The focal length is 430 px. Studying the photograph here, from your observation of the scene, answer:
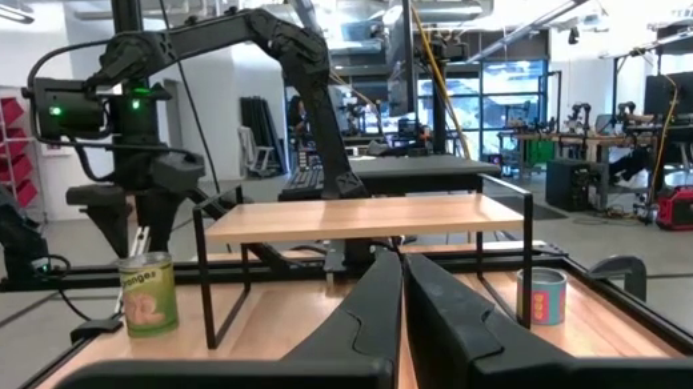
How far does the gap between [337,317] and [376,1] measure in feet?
17.48

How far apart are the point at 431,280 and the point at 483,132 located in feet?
19.01

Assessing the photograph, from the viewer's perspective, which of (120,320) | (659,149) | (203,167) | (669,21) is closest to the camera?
(203,167)

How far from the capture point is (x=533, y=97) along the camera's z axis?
541.7cm

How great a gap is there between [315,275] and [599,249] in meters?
3.46

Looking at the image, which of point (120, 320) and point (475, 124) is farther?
point (475, 124)

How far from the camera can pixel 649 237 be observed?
373.2 cm

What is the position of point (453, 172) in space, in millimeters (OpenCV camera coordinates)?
(279, -57, 1118)

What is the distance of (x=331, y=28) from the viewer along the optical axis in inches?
196.70

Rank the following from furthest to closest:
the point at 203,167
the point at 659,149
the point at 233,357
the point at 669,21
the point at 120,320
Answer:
1. the point at 669,21
2. the point at 659,149
3. the point at 120,320
4. the point at 203,167
5. the point at 233,357

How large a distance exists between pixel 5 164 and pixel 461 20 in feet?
18.48

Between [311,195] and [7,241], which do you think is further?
[311,195]

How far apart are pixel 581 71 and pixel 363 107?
291.3 cm

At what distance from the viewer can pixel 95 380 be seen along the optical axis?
0.04 metres

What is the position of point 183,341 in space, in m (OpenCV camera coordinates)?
(-0.210, 0.190, 0.566)

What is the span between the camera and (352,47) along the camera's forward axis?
5.03 metres

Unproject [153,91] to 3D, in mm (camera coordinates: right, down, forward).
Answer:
(-246, -132, 564)

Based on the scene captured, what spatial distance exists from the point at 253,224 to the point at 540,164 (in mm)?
5816

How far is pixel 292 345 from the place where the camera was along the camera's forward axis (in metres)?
0.54

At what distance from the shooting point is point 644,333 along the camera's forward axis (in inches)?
20.47

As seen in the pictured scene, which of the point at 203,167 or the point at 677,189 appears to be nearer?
the point at 203,167

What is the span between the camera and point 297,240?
0.52m

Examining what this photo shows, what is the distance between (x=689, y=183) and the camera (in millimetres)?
4453
